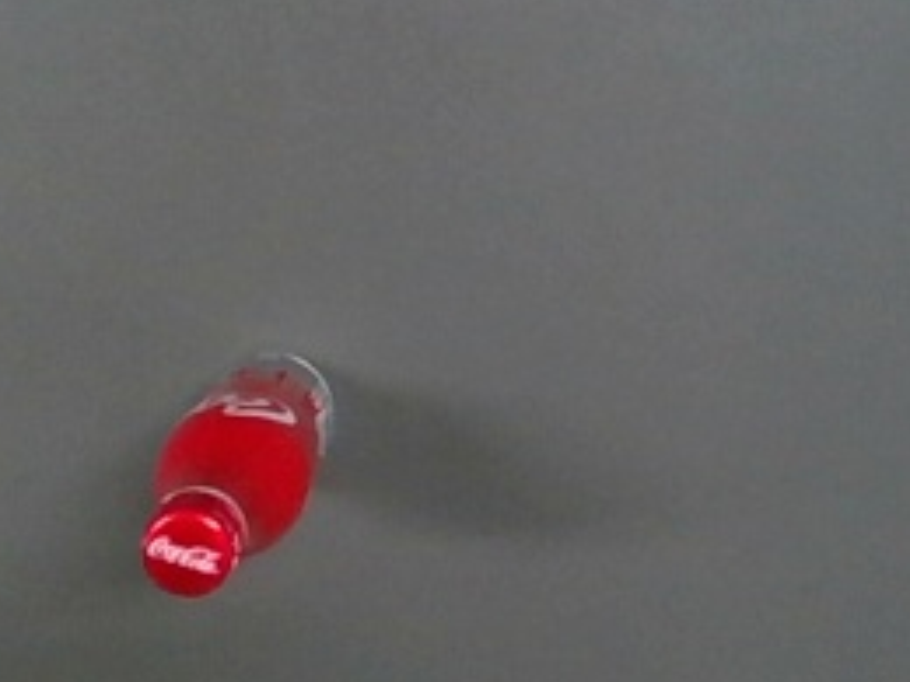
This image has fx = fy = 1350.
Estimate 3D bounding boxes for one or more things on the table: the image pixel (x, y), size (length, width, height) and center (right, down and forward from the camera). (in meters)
red coca-cola bottle: [236, 473]; [0.047, 0.044, 0.184]; [-0.071, 0.037, 0.481] m

